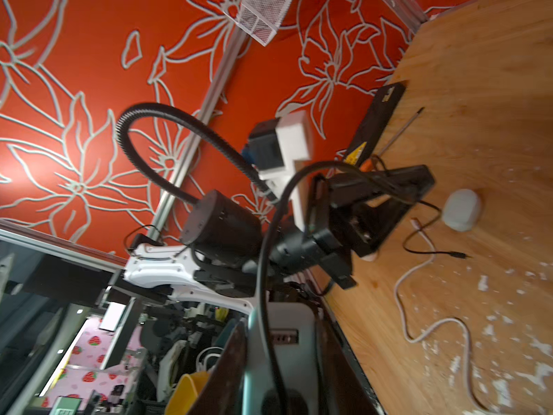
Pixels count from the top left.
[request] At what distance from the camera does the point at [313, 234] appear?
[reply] 19 cm
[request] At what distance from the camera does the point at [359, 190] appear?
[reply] 19 cm
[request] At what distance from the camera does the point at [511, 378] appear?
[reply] 25 cm
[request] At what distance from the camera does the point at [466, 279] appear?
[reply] 32 cm
